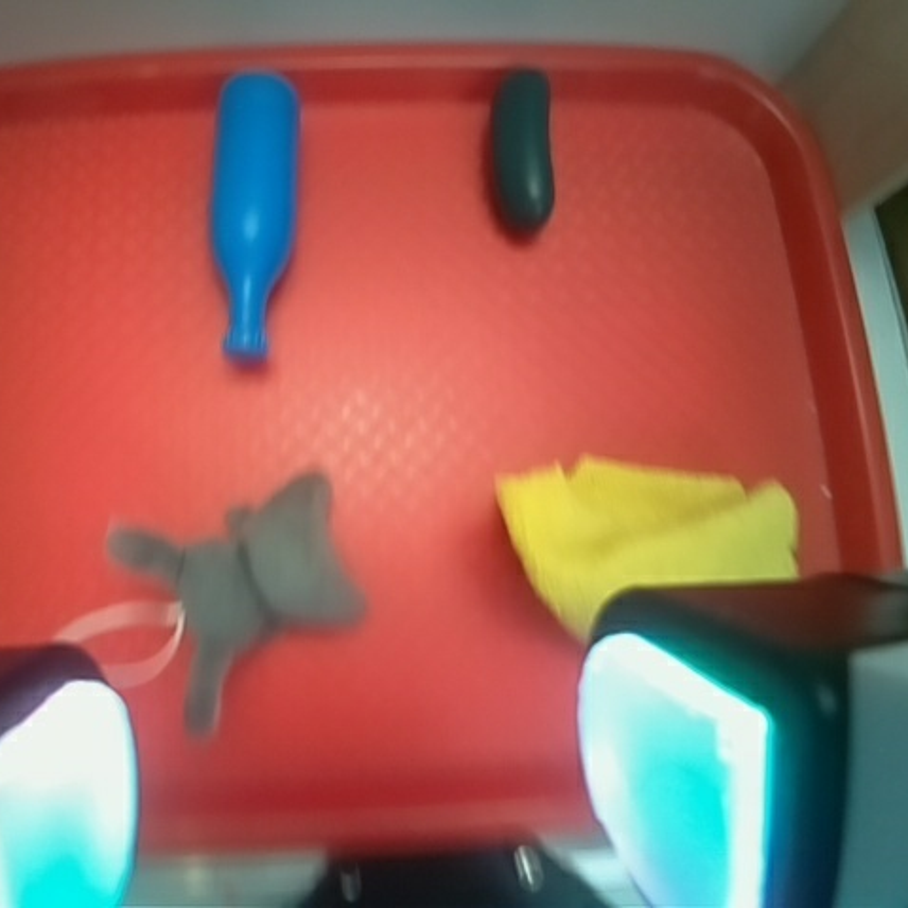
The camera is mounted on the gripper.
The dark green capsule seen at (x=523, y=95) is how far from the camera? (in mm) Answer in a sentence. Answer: From the viewpoint of this photo, the dark green capsule seen at (x=523, y=95) is 238 millimetres away.
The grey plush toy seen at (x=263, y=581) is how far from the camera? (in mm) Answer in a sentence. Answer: From the viewpoint of this photo, the grey plush toy seen at (x=263, y=581) is 206 millimetres away.
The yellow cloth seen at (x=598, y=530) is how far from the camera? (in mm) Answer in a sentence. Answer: From the viewpoint of this photo, the yellow cloth seen at (x=598, y=530) is 188 millimetres away.
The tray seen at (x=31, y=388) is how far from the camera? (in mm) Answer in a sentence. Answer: From the viewpoint of this photo, the tray seen at (x=31, y=388) is 239 millimetres away.
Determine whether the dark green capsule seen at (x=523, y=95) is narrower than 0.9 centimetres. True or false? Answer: False
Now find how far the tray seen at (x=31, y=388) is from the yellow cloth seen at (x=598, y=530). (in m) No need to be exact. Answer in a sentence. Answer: The straight-line distance between the yellow cloth seen at (x=598, y=530) and the tray seen at (x=31, y=388) is 0.21 metres.
